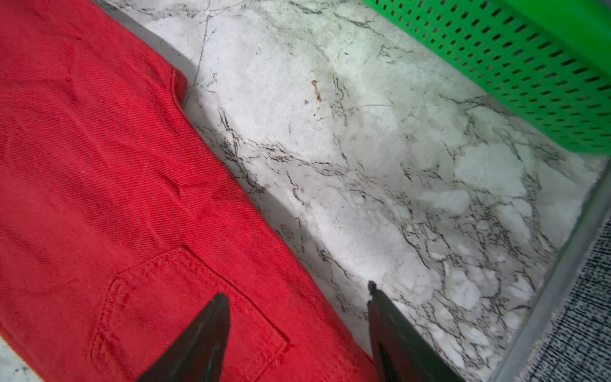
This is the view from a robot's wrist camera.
**Question:** how far forward along the gripper's axis is the back pocket at <185, 310> relative to the finger tips
No need to be exact. Spell it out.
**Answer:** five centimetres

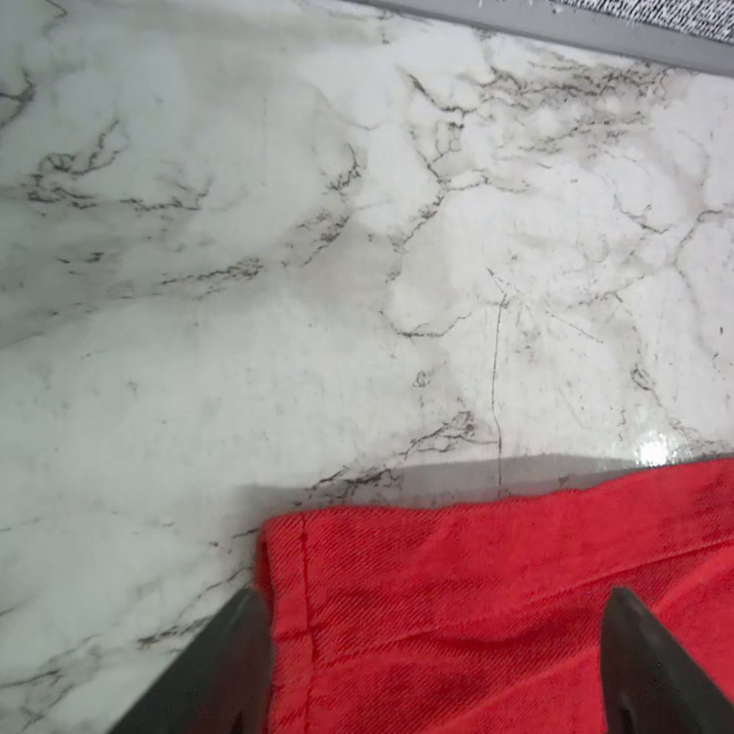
**Question:** how far forward along the gripper's axis is the red pants at <700, 608> relative to the finger tips
No need to be exact. Spell it out.
**Answer:** eight centimetres

